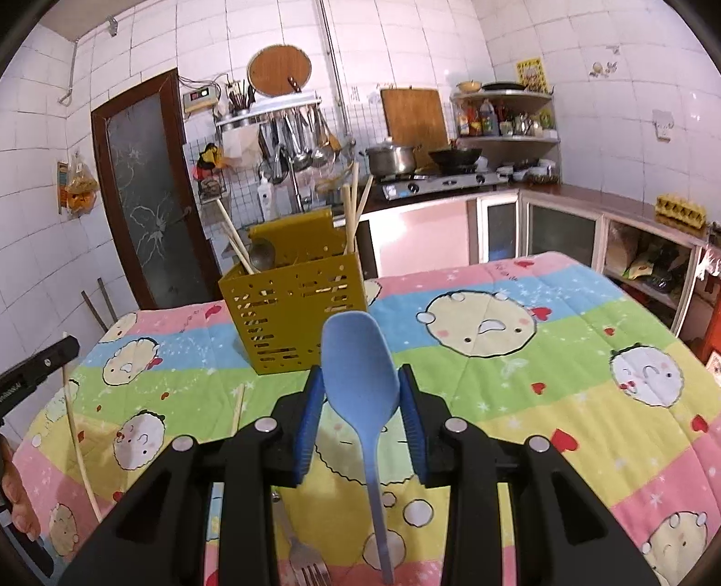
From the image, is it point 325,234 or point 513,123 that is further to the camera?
point 513,123

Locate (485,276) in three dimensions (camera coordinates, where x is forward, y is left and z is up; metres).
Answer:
(0.430, -0.204, 0.028)

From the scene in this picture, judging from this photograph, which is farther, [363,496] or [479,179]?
[479,179]

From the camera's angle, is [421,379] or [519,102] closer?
[421,379]

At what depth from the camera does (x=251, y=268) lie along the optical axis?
0.336 m

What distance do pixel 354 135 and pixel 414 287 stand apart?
142.8 centimetres

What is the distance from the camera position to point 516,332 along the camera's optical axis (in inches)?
11.64

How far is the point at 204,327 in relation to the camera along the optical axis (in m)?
0.451

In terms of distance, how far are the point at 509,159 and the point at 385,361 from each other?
2.296 metres

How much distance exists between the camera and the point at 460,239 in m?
1.420

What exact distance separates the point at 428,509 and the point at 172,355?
1.401 ft

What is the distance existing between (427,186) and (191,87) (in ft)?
4.795

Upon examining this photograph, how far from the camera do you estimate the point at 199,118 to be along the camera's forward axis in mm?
1190

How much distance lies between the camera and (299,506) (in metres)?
0.168

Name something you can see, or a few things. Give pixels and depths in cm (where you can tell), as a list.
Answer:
- blue spoon (361, 369): 10.9 cm
- fork (303, 561)

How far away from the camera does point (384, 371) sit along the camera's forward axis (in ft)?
0.351

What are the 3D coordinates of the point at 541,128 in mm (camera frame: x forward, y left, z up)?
(1363, -1203, 1104)

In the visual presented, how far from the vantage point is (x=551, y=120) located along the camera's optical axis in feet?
4.345
